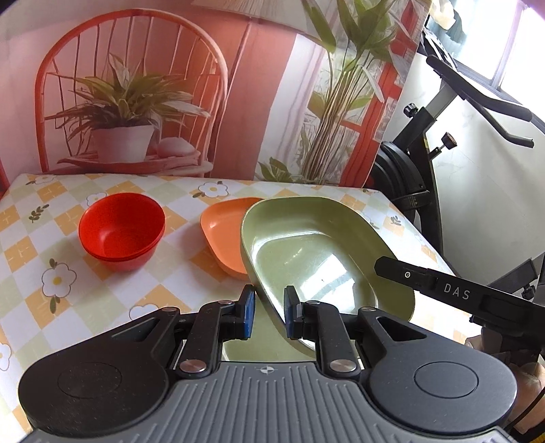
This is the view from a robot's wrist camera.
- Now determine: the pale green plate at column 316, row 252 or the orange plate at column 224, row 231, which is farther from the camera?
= orange plate
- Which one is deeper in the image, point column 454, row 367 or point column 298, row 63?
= point column 298, row 63
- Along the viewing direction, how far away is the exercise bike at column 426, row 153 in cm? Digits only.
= 68.4
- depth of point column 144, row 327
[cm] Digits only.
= 7.9
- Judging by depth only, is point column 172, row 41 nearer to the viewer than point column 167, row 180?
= Yes
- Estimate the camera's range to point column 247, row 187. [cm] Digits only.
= 51.0
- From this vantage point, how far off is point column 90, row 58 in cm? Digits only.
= 28.8
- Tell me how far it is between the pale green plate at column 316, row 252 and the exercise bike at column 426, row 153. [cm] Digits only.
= 71.8
